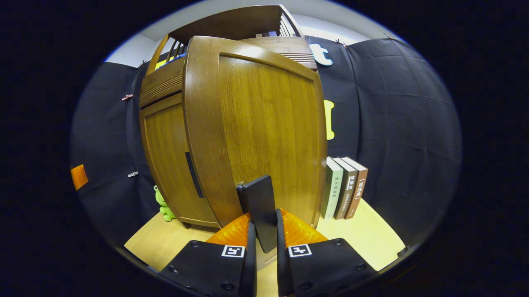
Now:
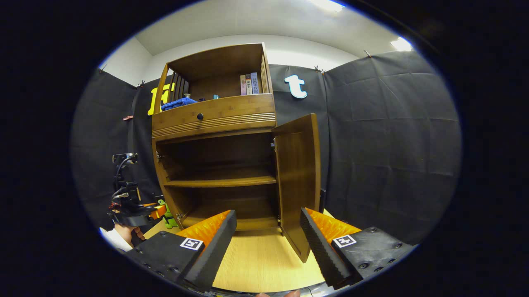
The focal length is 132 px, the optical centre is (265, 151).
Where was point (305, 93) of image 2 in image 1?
[330, 61]
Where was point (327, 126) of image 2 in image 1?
[356, 99]
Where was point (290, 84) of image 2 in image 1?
[313, 51]
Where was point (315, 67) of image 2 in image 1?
[337, 40]
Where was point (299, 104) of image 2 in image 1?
[325, 72]
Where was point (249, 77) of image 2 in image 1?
[266, 35]
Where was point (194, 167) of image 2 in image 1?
hidden
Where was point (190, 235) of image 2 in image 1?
on the gripper
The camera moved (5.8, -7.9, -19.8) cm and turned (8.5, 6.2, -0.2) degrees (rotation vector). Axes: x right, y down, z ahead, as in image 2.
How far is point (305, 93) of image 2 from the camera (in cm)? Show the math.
Same point in image 1: (330, 61)
Lens distortion: too large to triangulate
Estimated depth ≈ 107.7 cm
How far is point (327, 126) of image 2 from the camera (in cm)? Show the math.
Same point in image 1: (356, 99)
Lens distortion: too large to triangulate
Estimated depth ≈ 115.5 cm
